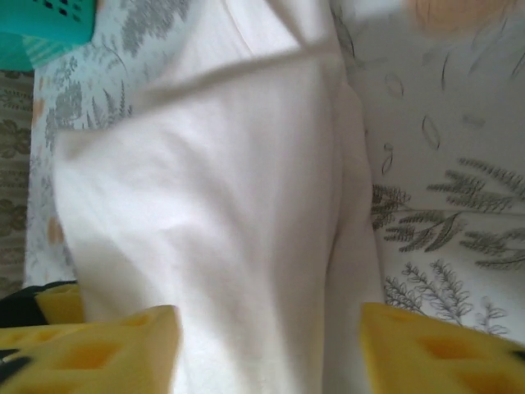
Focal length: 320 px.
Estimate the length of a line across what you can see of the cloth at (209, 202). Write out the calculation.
Real size ≈ 14.4 cm
Endpoints: (59, 217), (370, 188)
Apparent size = sqrt((370 - 59)^2 + (217 - 188)^2) = 312 px
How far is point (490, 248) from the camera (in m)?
0.10
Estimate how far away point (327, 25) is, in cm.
13.1
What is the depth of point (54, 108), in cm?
44.3
